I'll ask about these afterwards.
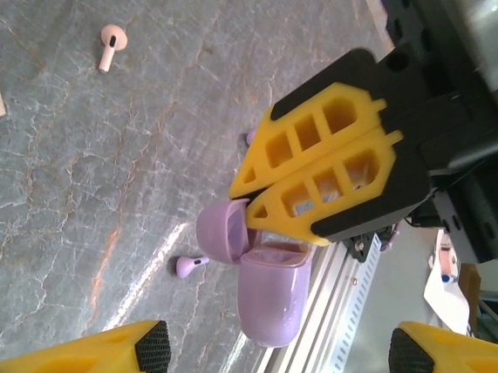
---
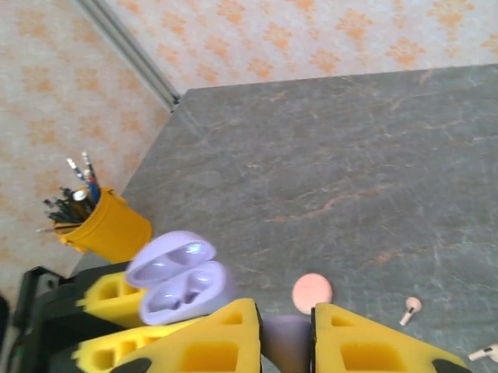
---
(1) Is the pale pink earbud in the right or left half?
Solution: right
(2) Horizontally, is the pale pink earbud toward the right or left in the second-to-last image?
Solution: left
